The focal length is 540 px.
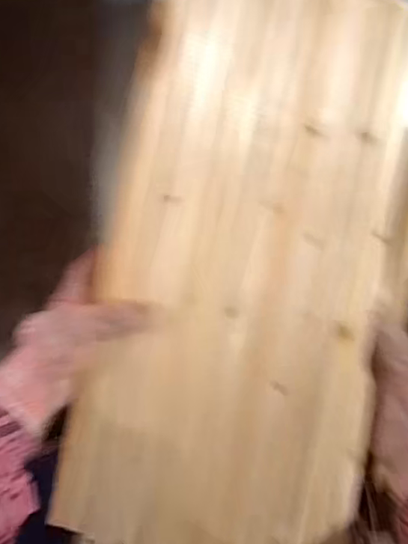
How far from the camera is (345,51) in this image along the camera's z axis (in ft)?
1.475

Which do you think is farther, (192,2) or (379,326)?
(379,326)

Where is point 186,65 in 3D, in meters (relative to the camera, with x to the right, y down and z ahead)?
(-0.014, -0.171, 0.433)

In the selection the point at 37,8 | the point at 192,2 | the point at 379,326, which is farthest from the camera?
the point at 37,8

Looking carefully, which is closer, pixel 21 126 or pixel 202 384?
pixel 202 384

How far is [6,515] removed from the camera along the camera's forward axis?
0.371m

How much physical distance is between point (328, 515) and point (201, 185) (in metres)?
0.286

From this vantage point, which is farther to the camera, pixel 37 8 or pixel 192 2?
pixel 37 8

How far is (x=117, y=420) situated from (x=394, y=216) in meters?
0.285

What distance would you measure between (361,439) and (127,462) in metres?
0.194

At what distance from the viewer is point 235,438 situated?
1.536 feet

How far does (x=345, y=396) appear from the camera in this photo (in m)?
0.472

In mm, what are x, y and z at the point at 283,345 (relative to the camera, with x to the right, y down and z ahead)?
(64, 58, 462)

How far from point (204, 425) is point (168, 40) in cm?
31.8

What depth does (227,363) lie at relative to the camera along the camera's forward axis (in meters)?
0.464

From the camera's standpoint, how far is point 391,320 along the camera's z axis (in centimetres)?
48.0

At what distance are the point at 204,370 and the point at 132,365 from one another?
6.0 centimetres

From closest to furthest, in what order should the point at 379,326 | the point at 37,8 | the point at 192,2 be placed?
the point at 192,2, the point at 379,326, the point at 37,8

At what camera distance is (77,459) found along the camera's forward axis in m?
0.451

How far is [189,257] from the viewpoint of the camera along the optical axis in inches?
17.71

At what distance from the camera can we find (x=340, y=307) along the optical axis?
46.3cm

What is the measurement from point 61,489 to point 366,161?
36.6cm

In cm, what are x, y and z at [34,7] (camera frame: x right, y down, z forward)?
(-36.1, -56.8, 108.4)
